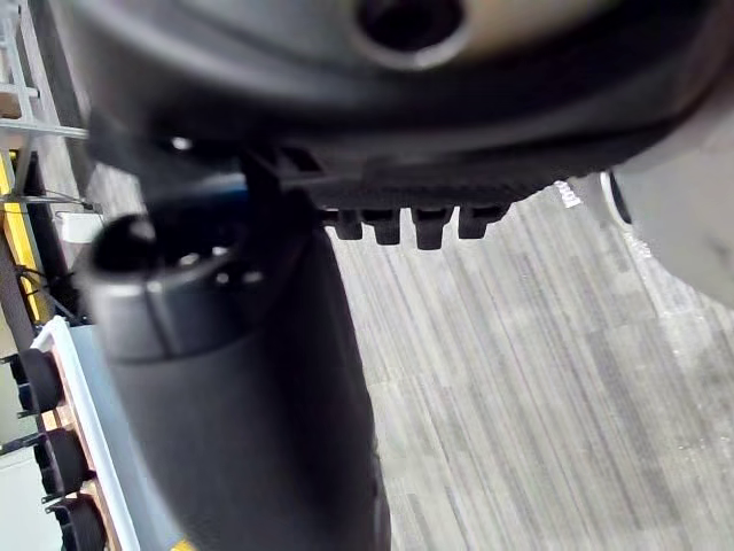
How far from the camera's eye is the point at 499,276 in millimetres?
766

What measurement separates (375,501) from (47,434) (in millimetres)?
1111

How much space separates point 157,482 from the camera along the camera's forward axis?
0.064 m

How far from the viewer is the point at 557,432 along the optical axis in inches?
30.24

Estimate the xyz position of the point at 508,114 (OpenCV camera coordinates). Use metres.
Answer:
(0.021, -0.026, 0.054)

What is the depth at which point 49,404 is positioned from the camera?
2.687ft

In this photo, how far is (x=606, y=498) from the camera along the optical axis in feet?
2.433

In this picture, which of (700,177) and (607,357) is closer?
(700,177)

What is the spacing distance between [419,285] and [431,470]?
0.538 metres

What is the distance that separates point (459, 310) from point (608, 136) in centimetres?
80.1

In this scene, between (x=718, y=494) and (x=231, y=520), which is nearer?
(x=231, y=520)

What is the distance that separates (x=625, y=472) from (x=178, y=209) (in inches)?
37.02

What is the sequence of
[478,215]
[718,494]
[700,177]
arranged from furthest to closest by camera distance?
[718,494], [478,215], [700,177]

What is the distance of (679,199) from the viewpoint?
85mm

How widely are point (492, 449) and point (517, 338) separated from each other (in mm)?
308

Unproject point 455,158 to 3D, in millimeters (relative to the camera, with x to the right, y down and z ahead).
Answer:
(14, -22, 60)

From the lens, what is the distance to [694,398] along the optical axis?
2.023 feet

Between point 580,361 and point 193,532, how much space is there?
79.8 cm

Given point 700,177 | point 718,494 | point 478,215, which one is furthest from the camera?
point 718,494

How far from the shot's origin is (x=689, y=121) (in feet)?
0.201

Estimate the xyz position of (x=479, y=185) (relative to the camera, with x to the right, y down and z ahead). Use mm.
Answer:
(21, -20, 69)

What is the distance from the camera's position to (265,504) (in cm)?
6.1

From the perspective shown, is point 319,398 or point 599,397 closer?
point 319,398
